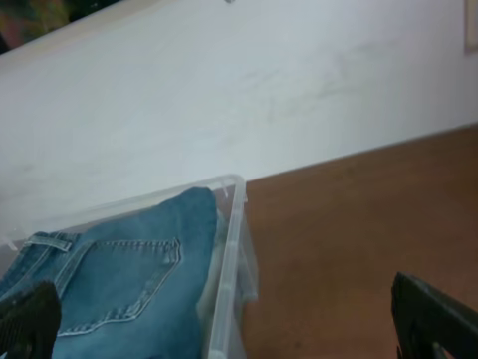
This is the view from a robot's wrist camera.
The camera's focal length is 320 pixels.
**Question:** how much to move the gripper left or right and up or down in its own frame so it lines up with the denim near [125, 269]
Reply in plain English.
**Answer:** You'd move 9.9 centimeters to the left and 17.3 centimeters down.

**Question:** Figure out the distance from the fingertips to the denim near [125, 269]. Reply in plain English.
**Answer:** 29.4 centimeters away.

